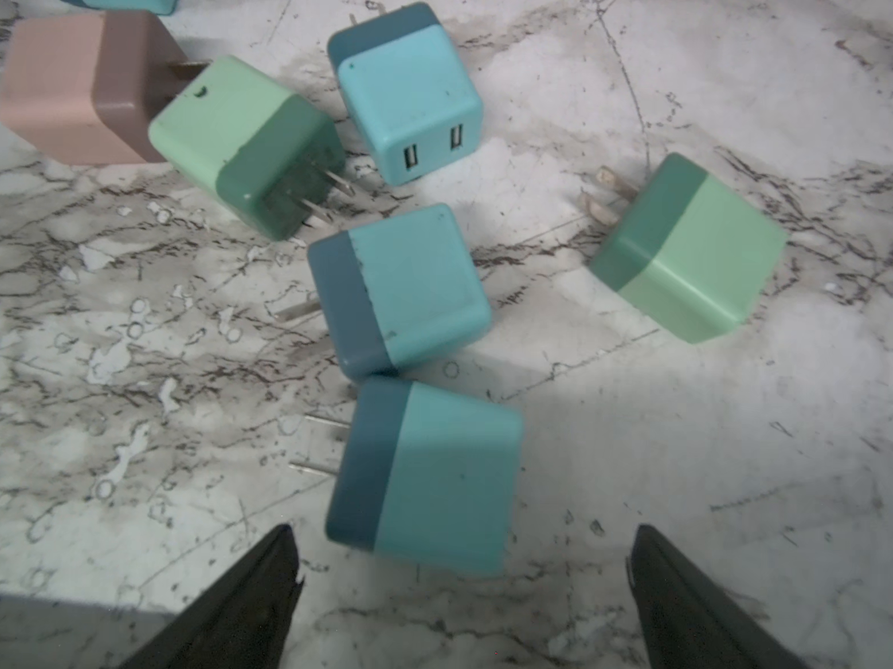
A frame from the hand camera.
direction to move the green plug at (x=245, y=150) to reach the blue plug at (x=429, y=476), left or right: right
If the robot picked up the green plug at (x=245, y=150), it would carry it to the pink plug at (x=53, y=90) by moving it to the left in the frame.
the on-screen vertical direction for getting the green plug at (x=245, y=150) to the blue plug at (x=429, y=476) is down
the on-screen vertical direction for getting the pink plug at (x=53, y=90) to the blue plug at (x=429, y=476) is down
